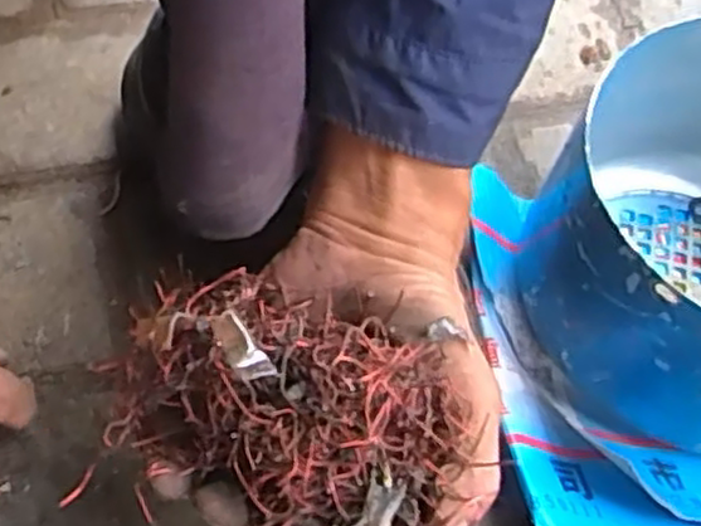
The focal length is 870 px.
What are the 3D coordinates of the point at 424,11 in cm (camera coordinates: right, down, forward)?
(2.4, -8.5, 30.6)

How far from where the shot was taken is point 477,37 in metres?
0.311

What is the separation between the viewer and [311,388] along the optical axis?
10.64 inches

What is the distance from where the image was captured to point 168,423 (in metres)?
0.300

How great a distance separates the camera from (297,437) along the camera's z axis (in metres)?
0.264

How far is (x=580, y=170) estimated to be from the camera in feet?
1.340

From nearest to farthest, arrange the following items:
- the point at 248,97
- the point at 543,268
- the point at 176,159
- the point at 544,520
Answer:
the point at 248,97
the point at 176,159
the point at 544,520
the point at 543,268

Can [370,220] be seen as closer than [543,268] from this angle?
Yes

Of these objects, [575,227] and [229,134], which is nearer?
[229,134]

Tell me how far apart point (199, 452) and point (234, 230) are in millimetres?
92

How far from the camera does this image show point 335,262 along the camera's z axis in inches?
13.33

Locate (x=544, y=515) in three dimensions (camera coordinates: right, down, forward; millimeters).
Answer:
(86, 114, 403)

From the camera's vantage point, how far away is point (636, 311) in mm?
393

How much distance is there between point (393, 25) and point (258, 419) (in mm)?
145

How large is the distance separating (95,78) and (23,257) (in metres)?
0.132

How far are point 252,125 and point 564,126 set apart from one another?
1.127 feet

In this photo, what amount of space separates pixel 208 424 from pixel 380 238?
0.336ft

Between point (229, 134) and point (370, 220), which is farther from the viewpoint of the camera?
point (370, 220)

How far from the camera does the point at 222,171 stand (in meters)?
0.310

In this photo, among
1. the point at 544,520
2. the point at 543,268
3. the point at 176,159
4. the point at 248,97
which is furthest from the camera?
the point at 543,268

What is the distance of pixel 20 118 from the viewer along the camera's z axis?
1.675 feet

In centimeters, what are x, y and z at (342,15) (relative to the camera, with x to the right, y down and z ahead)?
(-0.4, -8.8, 31.8)

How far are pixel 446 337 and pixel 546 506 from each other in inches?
5.33
